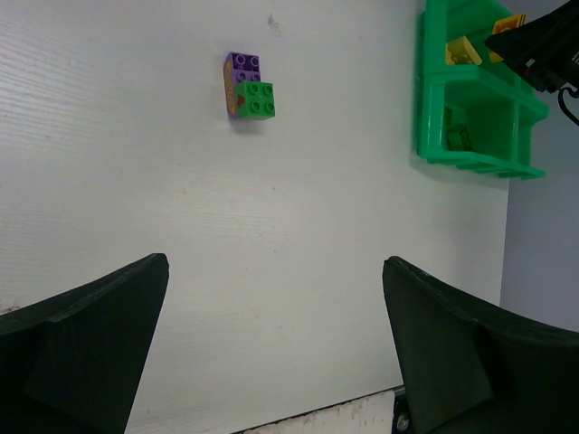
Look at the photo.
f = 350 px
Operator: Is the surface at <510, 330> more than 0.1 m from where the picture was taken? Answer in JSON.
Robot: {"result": false}
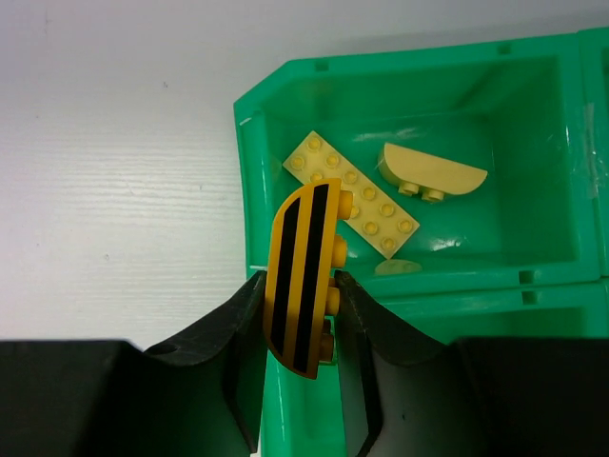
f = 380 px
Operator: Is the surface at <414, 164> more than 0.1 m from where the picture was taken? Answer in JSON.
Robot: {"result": true}
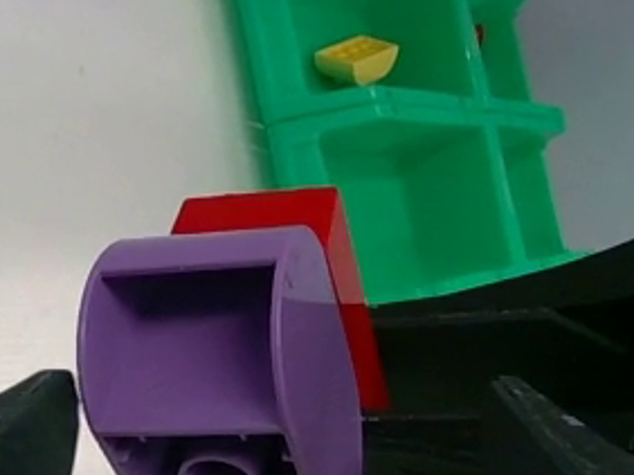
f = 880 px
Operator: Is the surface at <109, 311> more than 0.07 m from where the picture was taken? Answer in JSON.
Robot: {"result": true}
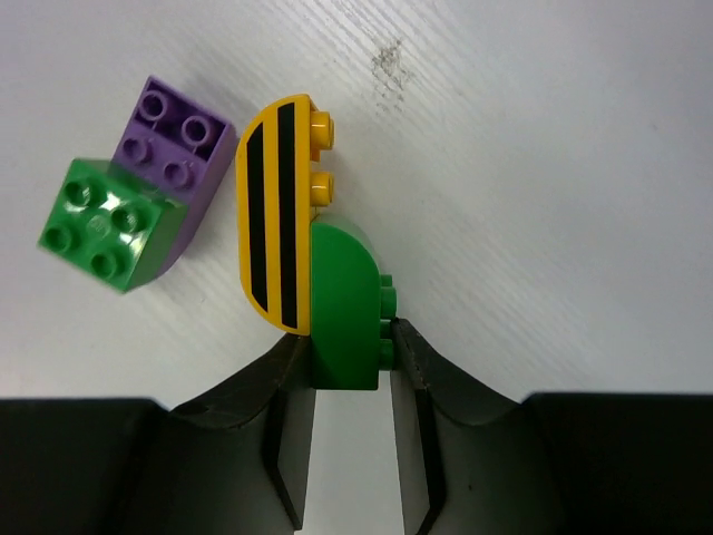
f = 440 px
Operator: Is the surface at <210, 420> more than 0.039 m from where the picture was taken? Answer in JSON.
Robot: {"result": true}
